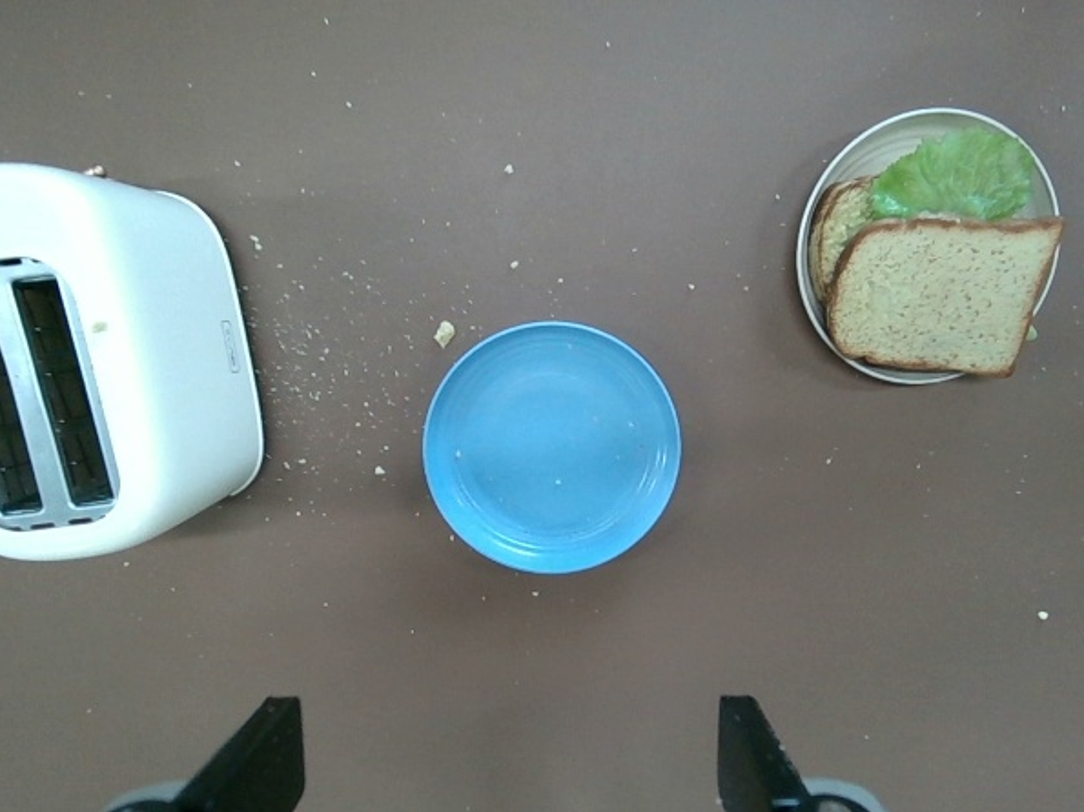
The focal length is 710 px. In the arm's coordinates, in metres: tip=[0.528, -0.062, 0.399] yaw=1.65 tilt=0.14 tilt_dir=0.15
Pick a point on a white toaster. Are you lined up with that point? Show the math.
White toaster: pixel (117, 405)
Where the gripper would land: (539, 408)
Error right in the picture ≈ -0.232 m
Error up in the picture ≈ 0.035 m
Picture right, in the arm's axes = (cos(yaw), sin(yaw)) = (cos(1.65), sin(1.65)) = (-0.079, 0.997)
Picture up, in the arm's axes = (-sin(yaw), cos(yaw)) = (-0.997, -0.079)
Move = error right × picture right + error up × picture up = -0.232 × (-0.079, 0.997) + 0.035 × (-0.997, -0.079) = (-0.017, -0.234) m
New position = tip + move = (0.528, -0.062) + (-0.017, -0.234) = (0.511, -0.296) m
Length of the move = √((-0.017)² + (-0.234)²) = 0.235 m
Lined up (within 0.02 m)? 0.235 ≥ 0.02, so no
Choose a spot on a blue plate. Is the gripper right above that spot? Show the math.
Blue plate: pixel (554, 436)
Where the gripper would land: (539, 408)
Error right in the picture ≈ 0.011 m
Error up in the picture ≈ -0.022 m
Picture right, in the arm's axes = (cos(yaw), sin(yaw)) = (cos(1.65), sin(1.65)) = (-0.079, 0.997)
Picture up, in the arm's axes = (-sin(yaw), cos(yaw)) = (-0.997, -0.079)
Move = error right × picture right + error up × picture up = 0.011 × (-0.079, 0.997) + (-0.022) × (-0.997, -0.079) = (0.021, 0.013) m
New position = tip + move = (0.528, -0.062) + (0.021, 0.013) = (0.549, -0.049) m
Length of the move = √(0.021² + 0.013²) = 0.025 m
Lined up (within 0.02 m)? 0.025 ≥ 0.02, so no
